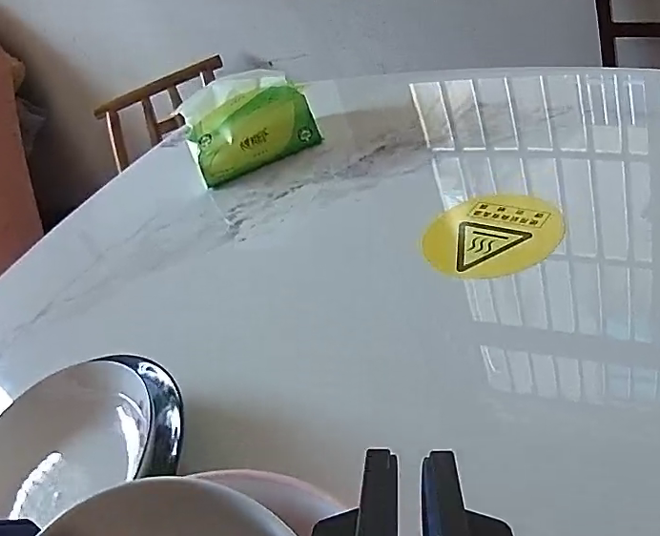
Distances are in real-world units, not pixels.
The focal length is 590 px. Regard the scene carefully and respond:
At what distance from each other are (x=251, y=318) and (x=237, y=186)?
0.231 meters

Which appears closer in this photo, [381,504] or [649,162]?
[381,504]

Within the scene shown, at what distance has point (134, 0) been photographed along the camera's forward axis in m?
1.624

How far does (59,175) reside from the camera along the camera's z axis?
8.256 ft

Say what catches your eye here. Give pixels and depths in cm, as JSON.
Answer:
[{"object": "pink bowl", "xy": [289, 496], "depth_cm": 16.9}]

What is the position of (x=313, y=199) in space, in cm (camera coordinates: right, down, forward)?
(-1.5, -5.9, 50.6)

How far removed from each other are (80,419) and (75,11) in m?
1.905

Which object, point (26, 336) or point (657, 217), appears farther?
point (26, 336)

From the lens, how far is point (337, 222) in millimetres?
461

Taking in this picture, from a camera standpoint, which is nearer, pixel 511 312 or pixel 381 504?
pixel 381 504

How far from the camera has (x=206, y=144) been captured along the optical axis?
0.594m

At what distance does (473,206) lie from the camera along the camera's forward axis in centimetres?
41.6

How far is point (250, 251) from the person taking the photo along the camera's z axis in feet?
1.554

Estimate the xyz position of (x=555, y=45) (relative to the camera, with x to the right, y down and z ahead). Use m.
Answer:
(0.445, -0.464, 1.082)

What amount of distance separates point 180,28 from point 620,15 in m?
1.197

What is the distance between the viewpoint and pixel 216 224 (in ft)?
1.760

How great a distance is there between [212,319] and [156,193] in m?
0.308

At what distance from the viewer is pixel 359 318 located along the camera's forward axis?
1.168 ft
